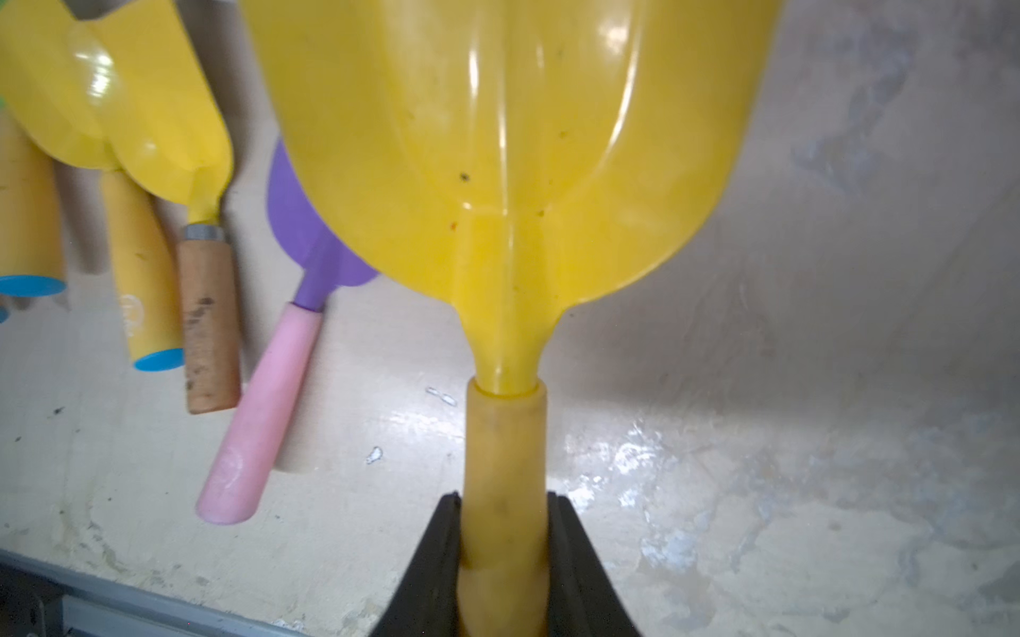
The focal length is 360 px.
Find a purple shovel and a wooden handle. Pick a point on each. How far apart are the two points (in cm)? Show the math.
Purple shovel: pixel (242, 465), depth ≈ 16.9 cm
Wooden handle: pixel (207, 257), depth ≈ 17.8 cm
Offset in the image plane ≈ 9.6 cm
Depth offset = 17.8 - 16.9 = 0.9 cm
Total distance = √(offset in the image plane² + depth offset²) = √(9.6² + 0.9²) = 9.6 cm
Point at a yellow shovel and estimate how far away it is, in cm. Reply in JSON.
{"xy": [150, 96], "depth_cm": 18.0}
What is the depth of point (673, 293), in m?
0.156
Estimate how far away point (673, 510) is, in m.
0.162
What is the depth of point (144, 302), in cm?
17.7
